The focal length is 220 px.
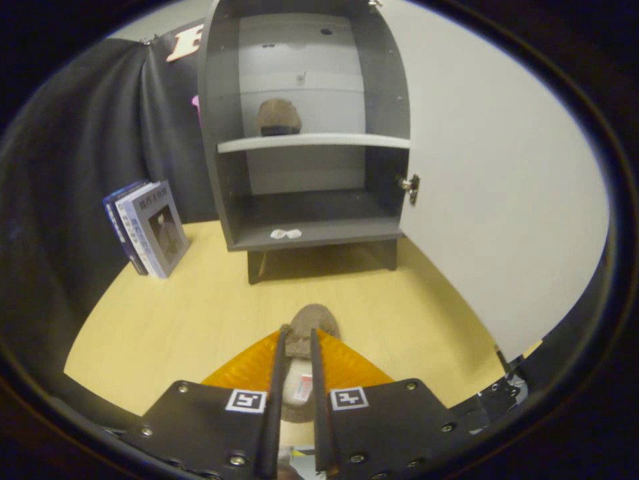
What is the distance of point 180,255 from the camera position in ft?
1.865

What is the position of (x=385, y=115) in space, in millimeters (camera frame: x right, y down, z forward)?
(160, -328, 411)

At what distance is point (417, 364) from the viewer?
0.302m

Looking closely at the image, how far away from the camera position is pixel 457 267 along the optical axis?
0.933ft

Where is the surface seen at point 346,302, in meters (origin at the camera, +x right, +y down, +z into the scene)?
(0.060, 0.152, 0.449)

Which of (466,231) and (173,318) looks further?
(173,318)

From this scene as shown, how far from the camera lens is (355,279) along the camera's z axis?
1.704ft

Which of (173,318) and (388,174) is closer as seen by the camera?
(173,318)

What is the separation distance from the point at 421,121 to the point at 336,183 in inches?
17.08

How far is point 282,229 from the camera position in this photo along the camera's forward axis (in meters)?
0.470

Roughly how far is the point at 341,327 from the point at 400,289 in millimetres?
188

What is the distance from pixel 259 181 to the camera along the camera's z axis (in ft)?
2.139

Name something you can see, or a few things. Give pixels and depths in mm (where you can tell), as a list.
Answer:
- small white scrap (282, 233): 453 mm
- grey shoe cabinet (303, 133)
- counter (186, 314): 391 mm
- brown slipper-like shoe (312, 321)

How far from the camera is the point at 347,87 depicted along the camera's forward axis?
463 mm

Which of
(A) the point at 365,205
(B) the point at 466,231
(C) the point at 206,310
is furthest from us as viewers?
(A) the point at 365,205

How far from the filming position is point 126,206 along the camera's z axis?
1.110 feet

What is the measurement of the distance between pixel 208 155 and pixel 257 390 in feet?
1.102

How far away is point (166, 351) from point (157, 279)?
26.4 centimetres
